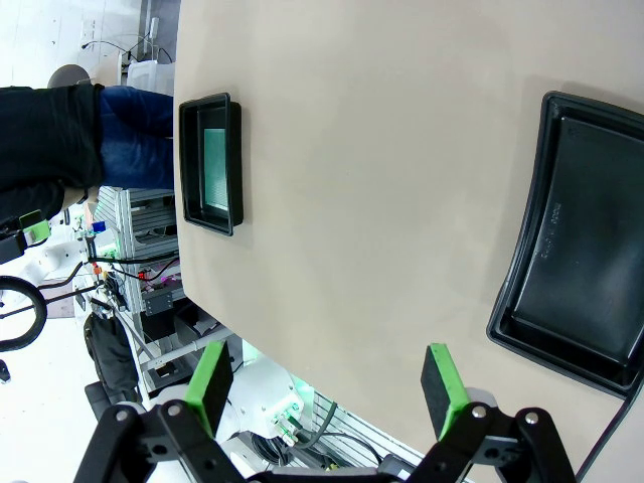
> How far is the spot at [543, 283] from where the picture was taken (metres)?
Somewhere near 0.244 metres.
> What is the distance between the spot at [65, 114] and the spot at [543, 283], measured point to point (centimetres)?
Roughly 116.9 centimetres in a straight line.
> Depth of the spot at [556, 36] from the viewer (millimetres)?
It's about 189 millimetres away.
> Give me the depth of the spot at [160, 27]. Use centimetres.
The camera is 240.1 centimetres from the spot at [160, 27].
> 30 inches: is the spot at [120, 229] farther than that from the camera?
yes
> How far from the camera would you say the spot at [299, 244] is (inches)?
Close to 16.8 inches.
